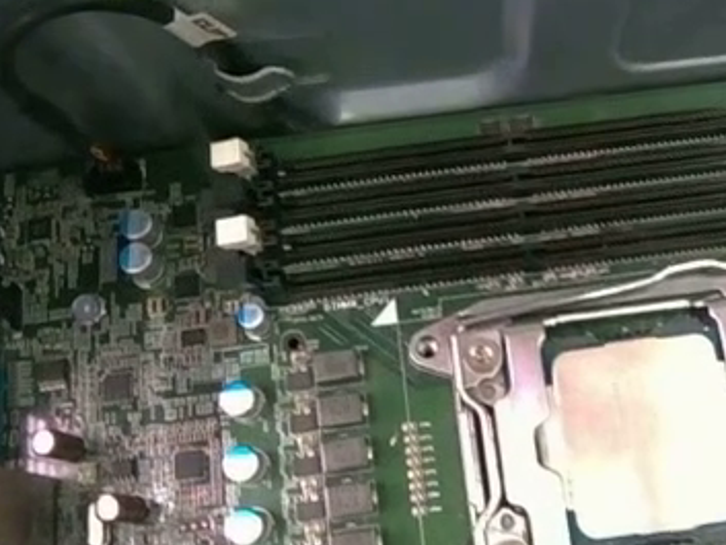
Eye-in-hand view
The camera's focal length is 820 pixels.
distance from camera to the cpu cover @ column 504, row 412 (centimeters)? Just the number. 18.3
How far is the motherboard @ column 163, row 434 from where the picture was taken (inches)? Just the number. 7.8
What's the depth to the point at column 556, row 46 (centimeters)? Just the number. 19.6
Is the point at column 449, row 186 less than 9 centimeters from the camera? No.
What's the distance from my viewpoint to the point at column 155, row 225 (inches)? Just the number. 8.3
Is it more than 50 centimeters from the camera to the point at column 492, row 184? No.
